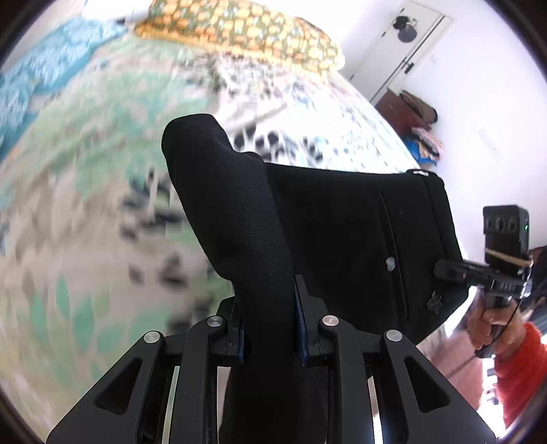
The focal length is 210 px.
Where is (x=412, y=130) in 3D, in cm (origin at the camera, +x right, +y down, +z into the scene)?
(134.7, -89.9, 152.4)

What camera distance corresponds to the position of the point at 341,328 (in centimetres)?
7.0

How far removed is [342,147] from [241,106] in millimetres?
291

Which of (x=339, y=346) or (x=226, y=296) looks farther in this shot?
(x=226, y=296)

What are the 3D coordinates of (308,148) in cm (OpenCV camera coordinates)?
(8.7, -18.1, 46.4)

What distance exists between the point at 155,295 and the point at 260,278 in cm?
18.1

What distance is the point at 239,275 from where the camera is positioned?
0.298 feet

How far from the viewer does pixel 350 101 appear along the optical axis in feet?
2.71

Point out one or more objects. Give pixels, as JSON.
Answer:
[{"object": "pineapple-print pillow", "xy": [238, 31]}, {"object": "leaf-print bedspread", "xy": [85, 205]}, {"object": "black pants", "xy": [327, 219]}, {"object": "door", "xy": [400, 48]}]

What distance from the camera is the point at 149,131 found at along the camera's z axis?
31.9 centimetres

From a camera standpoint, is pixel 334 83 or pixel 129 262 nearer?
pixel 129 262

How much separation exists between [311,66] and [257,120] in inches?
25.38

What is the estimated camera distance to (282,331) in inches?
3.30

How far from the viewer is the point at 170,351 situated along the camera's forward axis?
2.42 inches

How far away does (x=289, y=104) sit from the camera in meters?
0.55

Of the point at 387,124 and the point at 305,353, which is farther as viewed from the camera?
the point at 387,124

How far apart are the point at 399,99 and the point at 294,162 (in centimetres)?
186.8

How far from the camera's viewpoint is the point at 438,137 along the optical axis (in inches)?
59.37
